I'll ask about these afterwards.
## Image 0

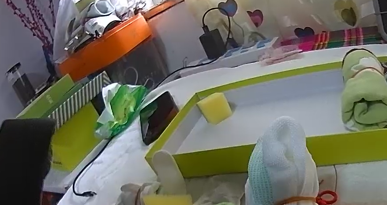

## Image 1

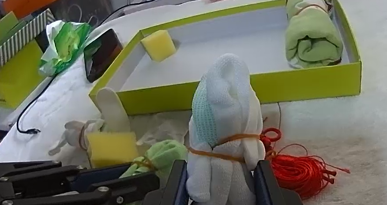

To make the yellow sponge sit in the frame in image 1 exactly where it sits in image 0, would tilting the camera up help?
Yes.
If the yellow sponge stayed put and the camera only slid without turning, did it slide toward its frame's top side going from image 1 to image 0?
Yes.
